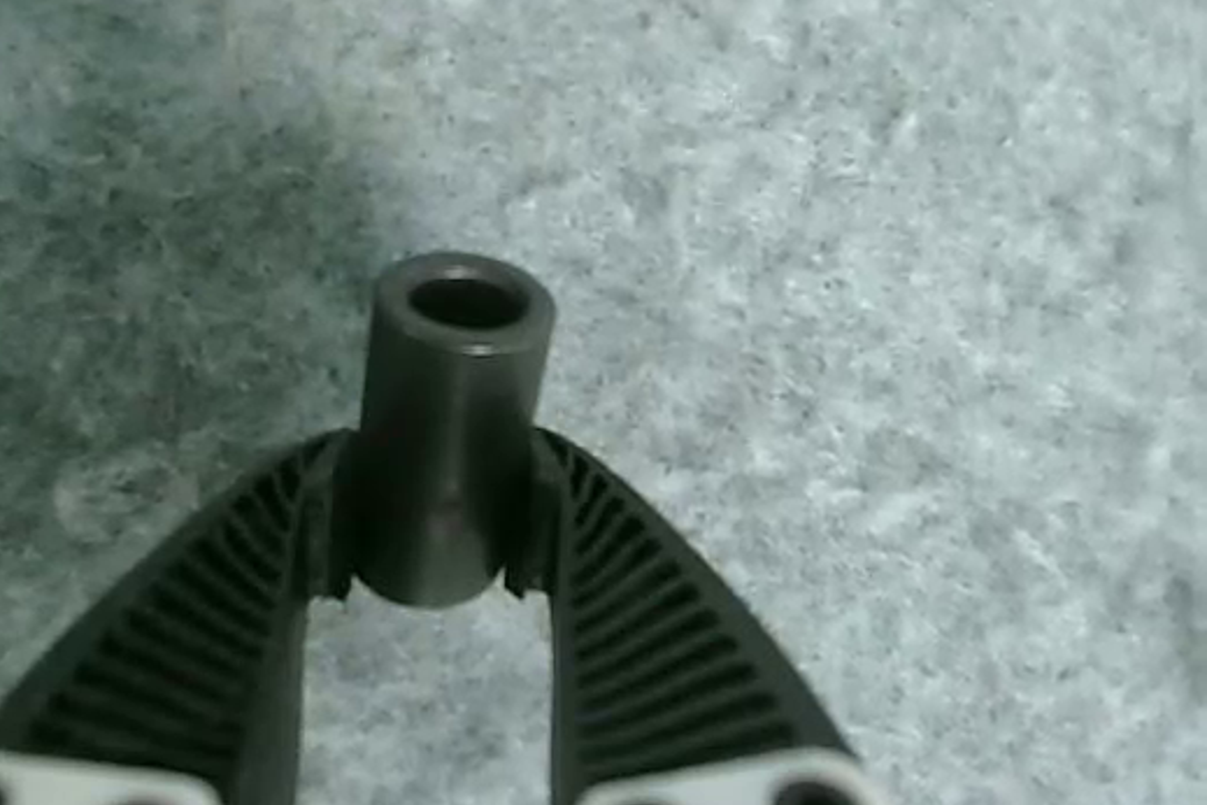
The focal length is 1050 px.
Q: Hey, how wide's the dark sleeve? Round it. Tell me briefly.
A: Probably around 2 centimetres.
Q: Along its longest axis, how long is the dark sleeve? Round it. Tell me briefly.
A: close to 4 centimetres
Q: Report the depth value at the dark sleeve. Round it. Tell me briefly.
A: It's 11 centimetres away.
